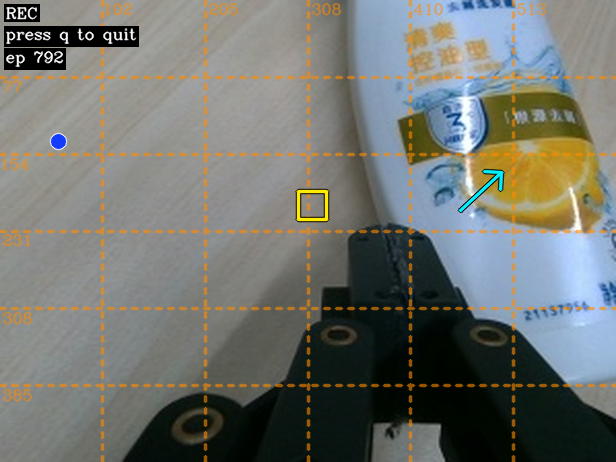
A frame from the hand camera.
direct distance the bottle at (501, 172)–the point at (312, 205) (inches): 2.1
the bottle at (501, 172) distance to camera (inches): 4.5
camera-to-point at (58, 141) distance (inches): 5.2
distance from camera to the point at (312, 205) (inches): 5.2
